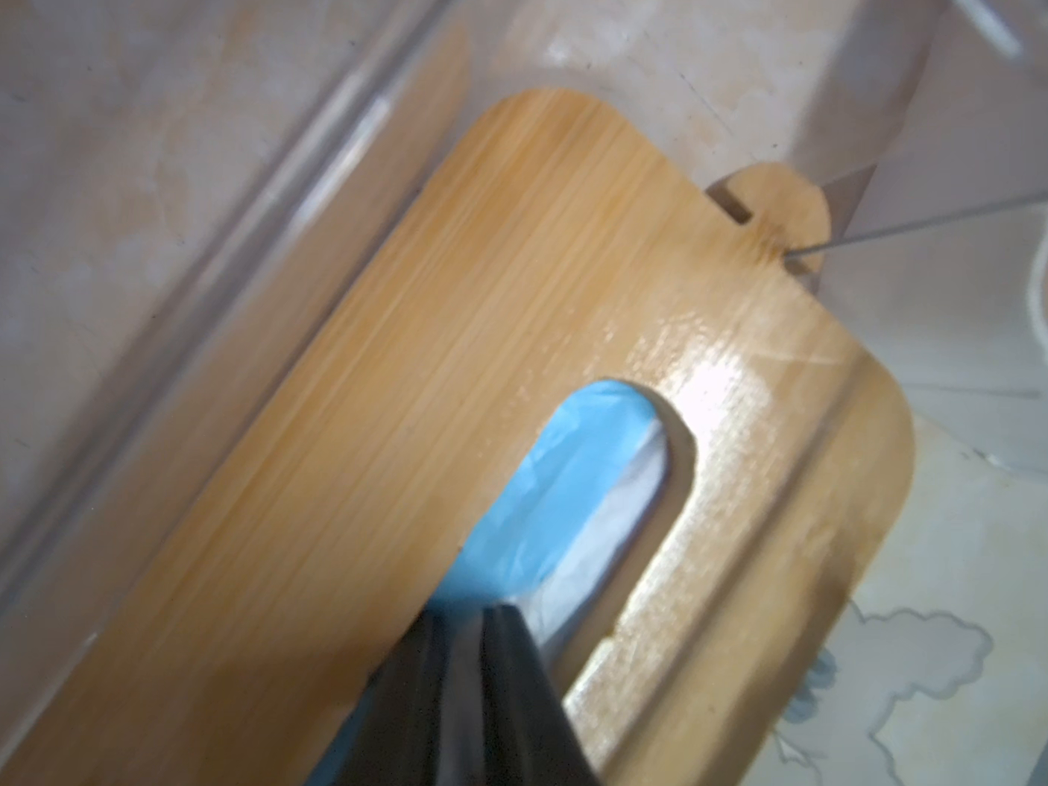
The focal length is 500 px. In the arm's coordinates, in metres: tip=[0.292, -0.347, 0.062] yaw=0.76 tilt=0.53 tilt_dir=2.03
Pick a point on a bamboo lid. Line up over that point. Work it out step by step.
Bamboo lid: at (432, 377)
Spot straight below the gripper: (458, 639)
Error right in the picture ≈ -0.007 m
Error up in the picture ≈ 0.047 m
Picture right, in the arm's axes = (cos(yaw), sin(yaw)) = (cos(0.76), sin(0.76)) = (0.725, 0.689)
Picture up, in the arm's axes = (-sin(yaw), cos(yaw)) = (-0.689, 0.725)
Move = error right * picture right + error up * picture up = -0.007 * (0.725, 0.689) + 0.047 * (-0.689, 0.725) = (-0.037, 0.029) m
Target = tip + move = (0.292, -0.347) + (-0.037, 0.029) = (0.255, -0.318) m
Distance to move = sqrt((-0.037)^2 + 0.029^2) = 0.047 m
Lined up before the move (within 0.02 m)? 0.047 >= 0.02, so no
